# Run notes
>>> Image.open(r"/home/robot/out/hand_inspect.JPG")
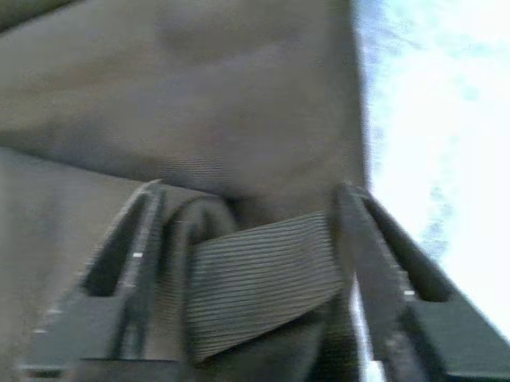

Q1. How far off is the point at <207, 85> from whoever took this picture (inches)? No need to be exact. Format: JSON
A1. {"result_in": 5}

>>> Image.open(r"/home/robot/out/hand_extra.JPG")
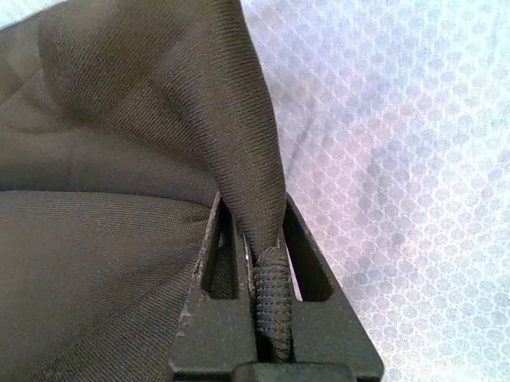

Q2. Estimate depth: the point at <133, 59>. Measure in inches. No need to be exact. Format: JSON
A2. {"result_in": 5}

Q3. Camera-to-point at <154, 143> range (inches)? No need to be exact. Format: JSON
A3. {"result_in": 6}

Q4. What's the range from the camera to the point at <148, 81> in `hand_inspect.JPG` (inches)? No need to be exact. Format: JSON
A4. {"result_in": 5}

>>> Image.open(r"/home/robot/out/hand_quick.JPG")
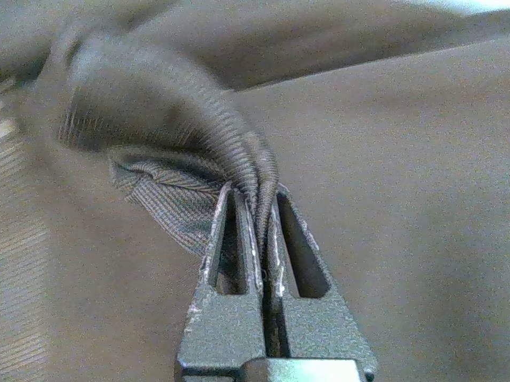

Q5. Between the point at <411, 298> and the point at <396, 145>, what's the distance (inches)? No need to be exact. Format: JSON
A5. {"result_in": 3}

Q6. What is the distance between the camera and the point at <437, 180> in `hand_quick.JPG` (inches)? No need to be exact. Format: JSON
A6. {"result_in": 7}

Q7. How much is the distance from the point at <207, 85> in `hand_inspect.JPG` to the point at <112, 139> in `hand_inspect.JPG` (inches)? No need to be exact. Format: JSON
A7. {"result_in": 2}

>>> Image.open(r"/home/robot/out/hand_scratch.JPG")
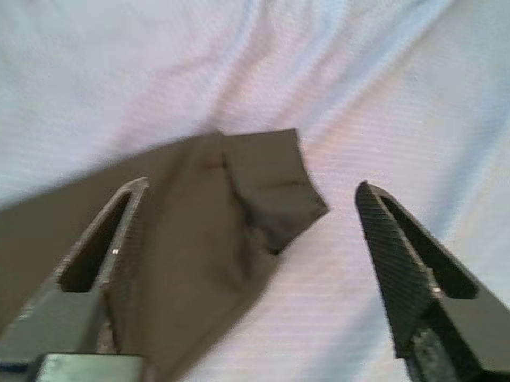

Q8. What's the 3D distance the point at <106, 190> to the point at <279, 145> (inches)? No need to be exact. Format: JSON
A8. {"result_in": 5}

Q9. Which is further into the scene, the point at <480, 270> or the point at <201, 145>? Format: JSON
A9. {"result": "point at <480, 270>"}

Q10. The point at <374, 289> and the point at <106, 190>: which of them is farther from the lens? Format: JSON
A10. {"result": "point at <374, 289>"}

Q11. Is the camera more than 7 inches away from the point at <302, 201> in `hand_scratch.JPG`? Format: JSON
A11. {"result": true}

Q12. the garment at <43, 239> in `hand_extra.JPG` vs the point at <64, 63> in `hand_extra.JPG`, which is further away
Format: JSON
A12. {"result": "garment at <43, 239> in `hand_extra.JPG`"}

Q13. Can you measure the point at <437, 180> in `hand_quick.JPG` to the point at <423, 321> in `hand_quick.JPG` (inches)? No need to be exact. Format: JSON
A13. {"result_in": 3}

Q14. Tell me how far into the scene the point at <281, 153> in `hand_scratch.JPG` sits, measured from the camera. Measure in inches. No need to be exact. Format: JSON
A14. {"result_in": 11}

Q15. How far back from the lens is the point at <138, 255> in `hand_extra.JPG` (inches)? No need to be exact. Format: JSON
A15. {"result_in": 6}

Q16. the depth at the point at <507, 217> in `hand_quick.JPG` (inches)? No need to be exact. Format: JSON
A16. {"result_in": 7}

